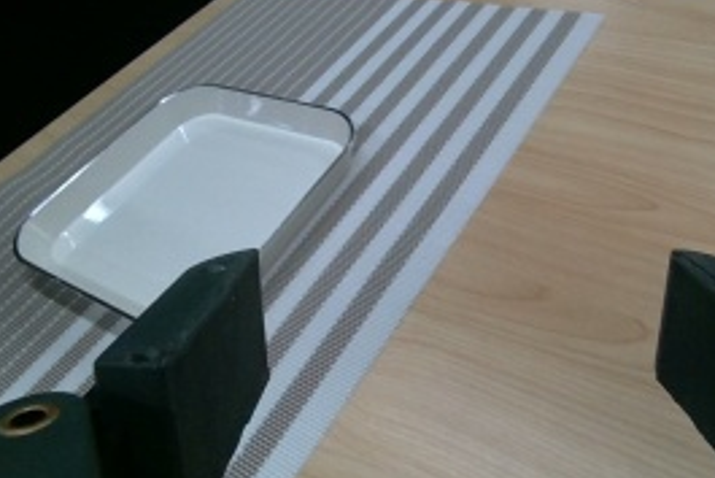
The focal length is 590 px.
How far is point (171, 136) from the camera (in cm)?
37.0
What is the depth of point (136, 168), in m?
0.356
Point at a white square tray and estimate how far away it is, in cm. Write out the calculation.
Pixel: (182, 193)
Edges: (77, 288), (296, 104)
Span in pixels = √((296 - 77)² + (288 - 104)²) = 286 px
True span ≈ 15.3 cm
Distance = focal length × true span / span in pixels = 590 × 15.3 / 286 = 31.6 cm
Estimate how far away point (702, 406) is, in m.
0.085
